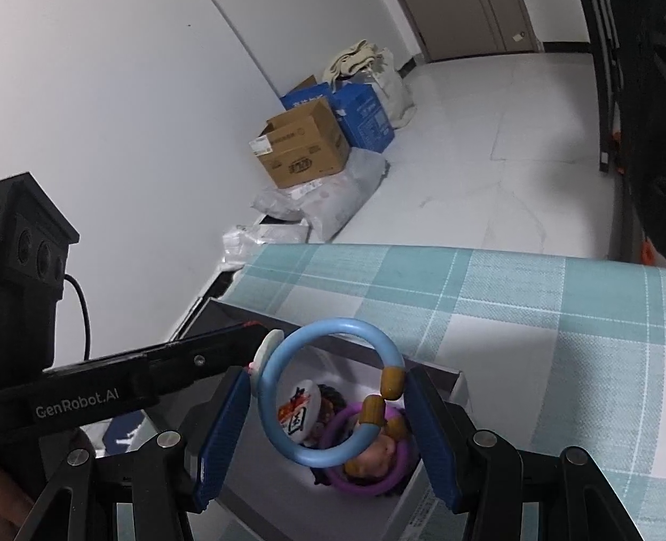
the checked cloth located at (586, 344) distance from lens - 14.0 cm
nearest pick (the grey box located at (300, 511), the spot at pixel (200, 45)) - the grey box located at (300, 511)
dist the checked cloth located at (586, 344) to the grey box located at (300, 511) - 18.6 cm
